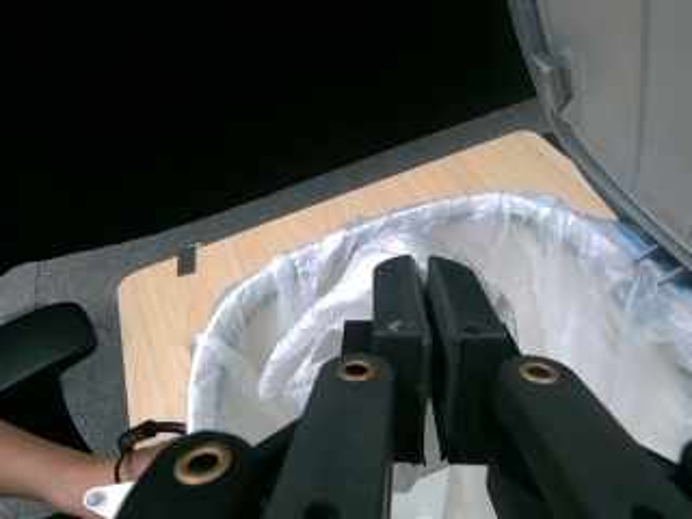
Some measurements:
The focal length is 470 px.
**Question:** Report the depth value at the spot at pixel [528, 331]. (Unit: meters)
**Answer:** 0.284 meters

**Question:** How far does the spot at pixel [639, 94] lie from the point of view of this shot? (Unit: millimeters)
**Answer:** 163 millimeters

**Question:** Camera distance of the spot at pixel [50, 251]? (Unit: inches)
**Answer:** 51.5 inches

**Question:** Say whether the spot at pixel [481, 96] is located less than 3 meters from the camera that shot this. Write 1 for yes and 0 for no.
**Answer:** 1

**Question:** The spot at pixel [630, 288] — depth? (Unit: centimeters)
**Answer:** 19.8 centimeters

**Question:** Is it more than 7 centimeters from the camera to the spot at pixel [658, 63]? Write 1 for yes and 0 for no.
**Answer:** 1

